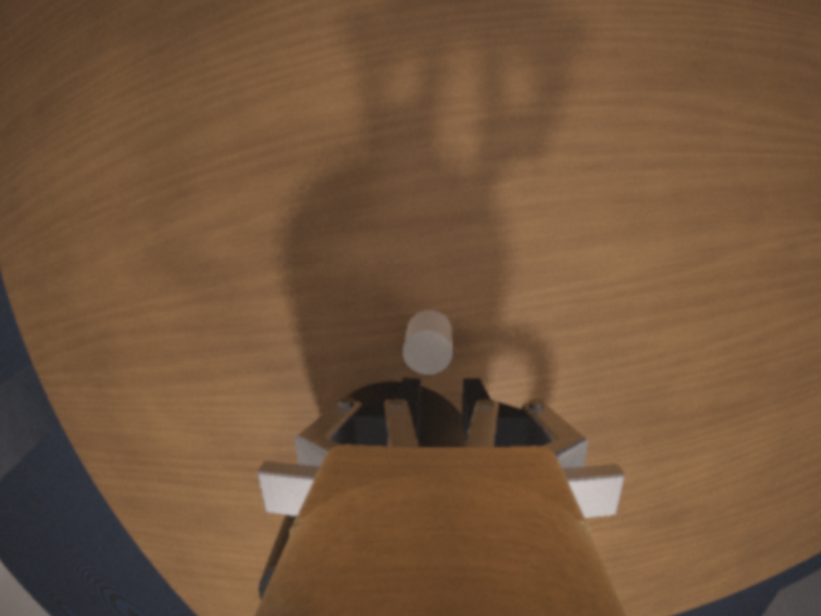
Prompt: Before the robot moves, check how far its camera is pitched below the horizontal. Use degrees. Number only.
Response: 69

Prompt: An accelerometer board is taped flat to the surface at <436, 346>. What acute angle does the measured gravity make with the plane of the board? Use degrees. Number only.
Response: 90

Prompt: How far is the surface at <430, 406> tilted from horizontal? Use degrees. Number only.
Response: 86

